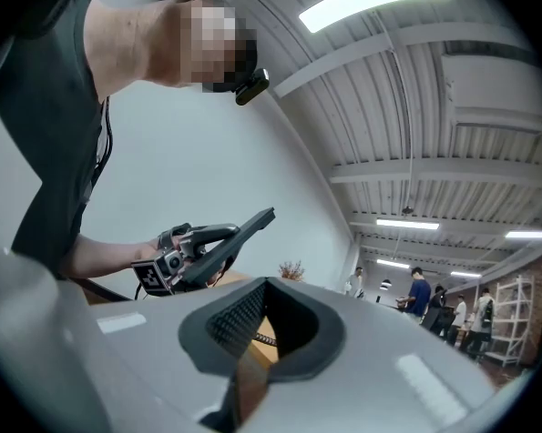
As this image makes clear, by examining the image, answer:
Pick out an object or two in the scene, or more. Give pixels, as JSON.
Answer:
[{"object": "held handset", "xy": [243, 231]}]

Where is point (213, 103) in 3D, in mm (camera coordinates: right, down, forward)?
(-607, -1205, 1133)

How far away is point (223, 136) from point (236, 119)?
0.295 metres

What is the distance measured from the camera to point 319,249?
8.215ft

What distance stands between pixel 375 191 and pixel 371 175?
0.679 metres

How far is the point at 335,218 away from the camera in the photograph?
2.928m

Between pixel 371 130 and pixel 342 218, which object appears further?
pixel 342 218

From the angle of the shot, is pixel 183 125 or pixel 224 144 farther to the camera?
pixel 224 144

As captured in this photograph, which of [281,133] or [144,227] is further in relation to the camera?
[281,133]

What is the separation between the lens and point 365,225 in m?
3.172

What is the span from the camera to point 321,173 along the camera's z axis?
227.0 centimetres

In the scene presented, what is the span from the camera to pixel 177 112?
0.926 metres

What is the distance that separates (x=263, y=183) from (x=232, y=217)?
1.865 ft

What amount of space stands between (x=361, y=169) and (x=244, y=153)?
6.372 feet

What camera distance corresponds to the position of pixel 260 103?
152.4 centimetres

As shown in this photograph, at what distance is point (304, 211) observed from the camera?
2.162 metres

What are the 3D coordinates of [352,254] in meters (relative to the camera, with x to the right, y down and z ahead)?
(2.342, 1.093, 3.563)

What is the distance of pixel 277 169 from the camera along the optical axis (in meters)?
1.755
